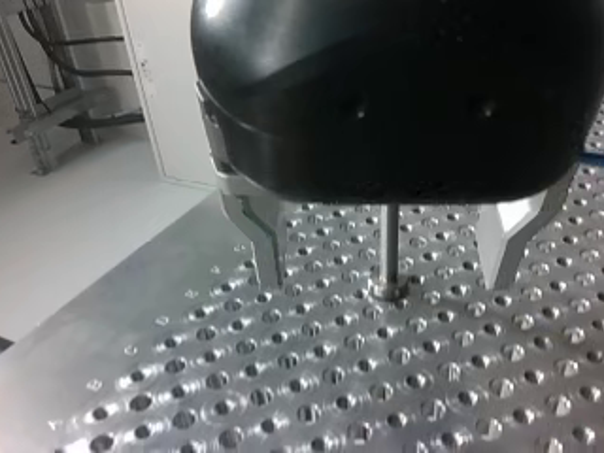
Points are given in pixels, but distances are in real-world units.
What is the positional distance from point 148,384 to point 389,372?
0.094 meters

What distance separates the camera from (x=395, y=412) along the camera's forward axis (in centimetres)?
20.4

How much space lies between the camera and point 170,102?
63.93 inches

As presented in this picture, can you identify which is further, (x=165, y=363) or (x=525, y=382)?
(x=165, y=363)

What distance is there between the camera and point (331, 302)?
26.1cm

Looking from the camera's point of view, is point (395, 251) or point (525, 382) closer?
point (525, 382)

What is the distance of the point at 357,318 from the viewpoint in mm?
248

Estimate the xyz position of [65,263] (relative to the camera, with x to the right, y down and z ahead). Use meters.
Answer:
(-0.590, 0.093, 1.481)

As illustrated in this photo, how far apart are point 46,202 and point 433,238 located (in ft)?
5.466

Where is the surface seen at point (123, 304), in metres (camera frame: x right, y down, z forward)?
(-0.081, 0.036, 0.267)

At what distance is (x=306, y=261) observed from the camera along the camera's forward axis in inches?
11.22

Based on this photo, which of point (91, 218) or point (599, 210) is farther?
point (91, 218)

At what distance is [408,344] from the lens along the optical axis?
0.231 metres

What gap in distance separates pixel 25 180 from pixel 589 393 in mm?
1949

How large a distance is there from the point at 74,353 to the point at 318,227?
133 millimetres

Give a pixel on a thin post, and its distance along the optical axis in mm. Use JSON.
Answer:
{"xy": [391, 248], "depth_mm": 249}

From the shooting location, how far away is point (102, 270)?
1.443 metres

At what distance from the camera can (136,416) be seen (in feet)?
0.697
